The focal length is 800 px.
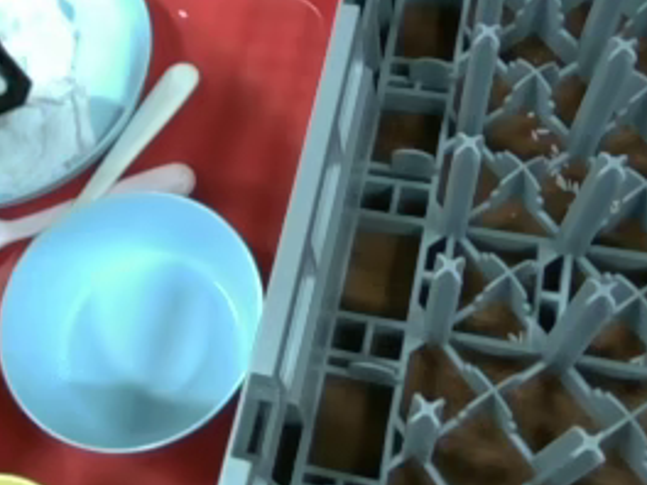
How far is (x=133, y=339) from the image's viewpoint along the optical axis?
38.2 cm

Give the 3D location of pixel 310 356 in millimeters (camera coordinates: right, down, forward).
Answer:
(-6, 46, 321)

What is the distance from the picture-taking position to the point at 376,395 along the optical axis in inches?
14.30

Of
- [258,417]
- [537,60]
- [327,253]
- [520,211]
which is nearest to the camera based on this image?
[258,417]

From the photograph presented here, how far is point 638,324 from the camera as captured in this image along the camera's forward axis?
1.181 feet

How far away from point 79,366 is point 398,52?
0.233 m

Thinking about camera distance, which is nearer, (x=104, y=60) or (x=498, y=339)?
(x=498, y=339)

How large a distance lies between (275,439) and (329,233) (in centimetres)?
8.9

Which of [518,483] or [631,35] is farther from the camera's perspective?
[631,35]

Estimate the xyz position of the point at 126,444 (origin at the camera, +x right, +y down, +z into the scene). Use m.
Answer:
(-0.084, 0.085, 0.329)

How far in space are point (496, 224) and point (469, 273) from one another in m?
0.027

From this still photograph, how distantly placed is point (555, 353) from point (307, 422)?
0.107 m

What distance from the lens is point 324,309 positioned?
1.102 ft

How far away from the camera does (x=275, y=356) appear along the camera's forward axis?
27.5 centimetres

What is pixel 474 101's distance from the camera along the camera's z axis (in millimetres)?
365

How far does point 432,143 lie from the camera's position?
40.8cm

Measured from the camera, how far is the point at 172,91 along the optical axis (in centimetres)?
42.9

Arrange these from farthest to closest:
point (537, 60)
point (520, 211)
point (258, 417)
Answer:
point (537, 60), point (520, 211), point (258, 417)

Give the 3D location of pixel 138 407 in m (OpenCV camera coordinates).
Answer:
(-0.088, 0.078, 0.367)

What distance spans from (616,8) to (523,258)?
122 millimetres

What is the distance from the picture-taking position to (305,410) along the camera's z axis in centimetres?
33.0

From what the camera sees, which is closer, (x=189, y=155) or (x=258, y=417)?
(x=258, y=417)

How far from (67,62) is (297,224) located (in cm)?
23.0
